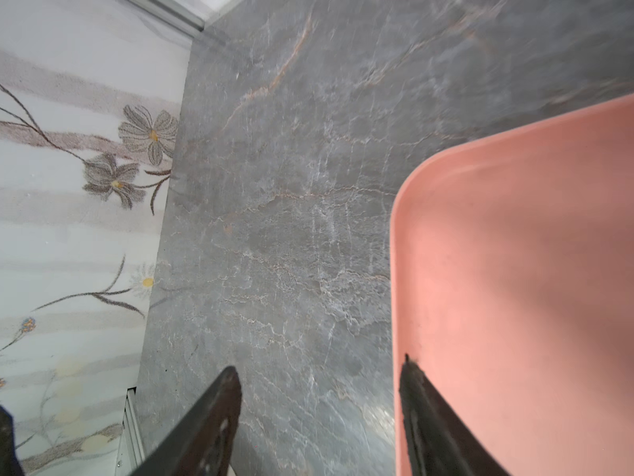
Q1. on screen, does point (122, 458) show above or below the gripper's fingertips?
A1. Below.

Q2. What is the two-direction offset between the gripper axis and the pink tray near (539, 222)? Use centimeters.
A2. 9.4 cm to the right / 3.9 cm up.

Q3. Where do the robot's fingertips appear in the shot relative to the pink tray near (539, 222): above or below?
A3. Below.

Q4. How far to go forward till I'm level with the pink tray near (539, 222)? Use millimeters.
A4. About 40 mm.

